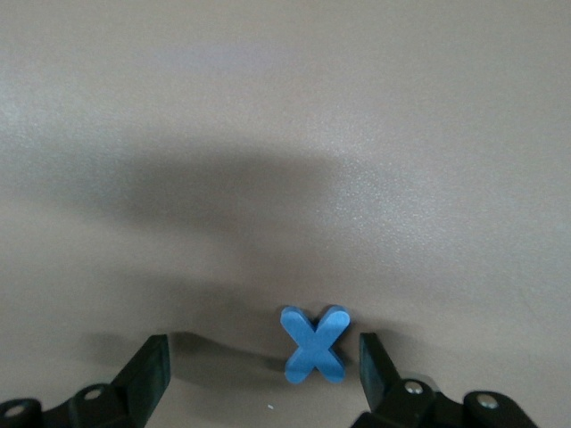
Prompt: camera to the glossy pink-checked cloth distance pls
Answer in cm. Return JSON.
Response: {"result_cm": null}

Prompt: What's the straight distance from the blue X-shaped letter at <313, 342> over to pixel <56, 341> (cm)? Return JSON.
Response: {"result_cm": 11.0}

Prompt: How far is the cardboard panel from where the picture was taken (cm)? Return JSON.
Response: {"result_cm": null}

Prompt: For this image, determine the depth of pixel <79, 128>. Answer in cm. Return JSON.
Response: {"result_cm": 14.0}

